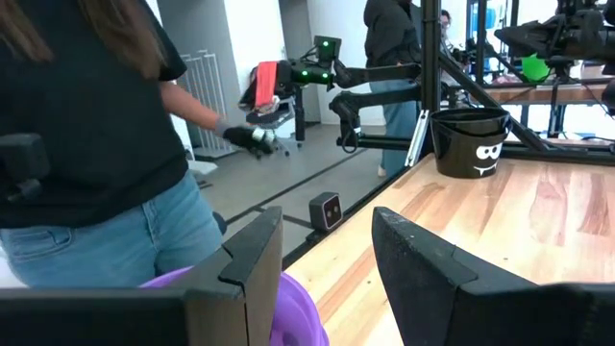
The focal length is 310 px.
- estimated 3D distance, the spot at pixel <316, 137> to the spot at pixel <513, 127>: 14ft
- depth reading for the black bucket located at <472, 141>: 2ft
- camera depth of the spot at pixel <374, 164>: 11ft
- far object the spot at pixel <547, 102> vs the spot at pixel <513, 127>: the spot at pixel <547, 102>
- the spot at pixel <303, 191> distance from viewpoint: 10ft
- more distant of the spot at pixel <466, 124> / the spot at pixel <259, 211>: the spot at pixel <259, 211>
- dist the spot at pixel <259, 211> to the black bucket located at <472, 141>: 7ft
